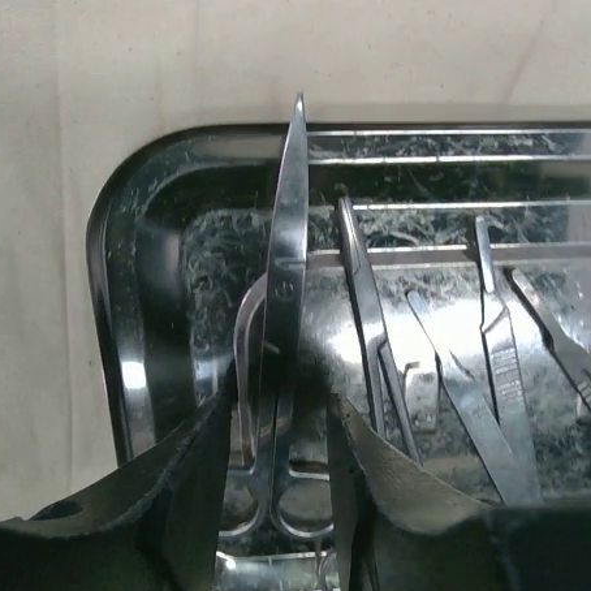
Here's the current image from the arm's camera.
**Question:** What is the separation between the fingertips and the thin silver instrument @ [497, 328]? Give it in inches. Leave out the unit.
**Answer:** 3

